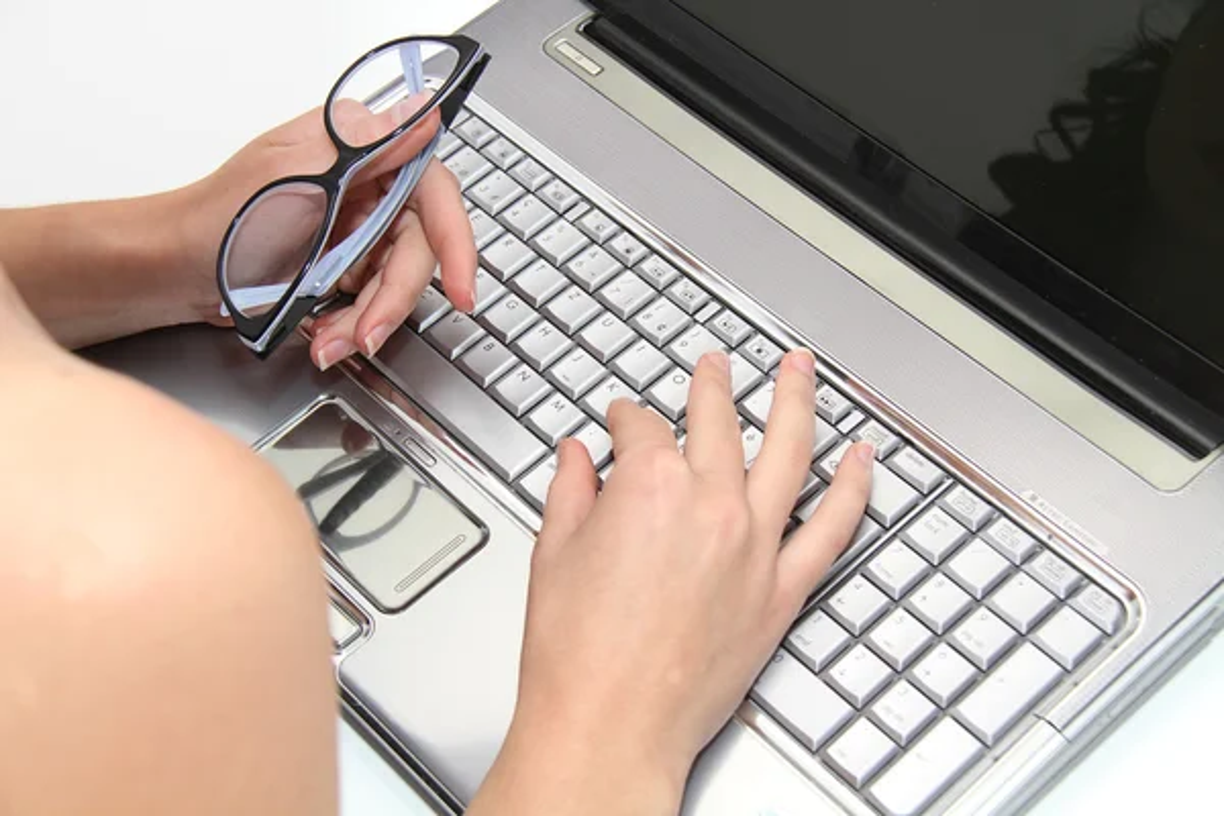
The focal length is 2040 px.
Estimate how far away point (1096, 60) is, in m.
0.67
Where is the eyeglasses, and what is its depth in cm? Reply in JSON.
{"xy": [311, 205], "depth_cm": 75.2}
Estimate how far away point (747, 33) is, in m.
0.78
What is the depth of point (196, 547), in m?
0.46
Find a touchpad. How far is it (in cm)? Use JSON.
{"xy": [374, 506], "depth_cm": 72.2}
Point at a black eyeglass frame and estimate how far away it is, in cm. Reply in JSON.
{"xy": [335, 190], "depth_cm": 72.8}
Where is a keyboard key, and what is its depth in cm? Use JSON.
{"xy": [460, 406], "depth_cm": 73.8}
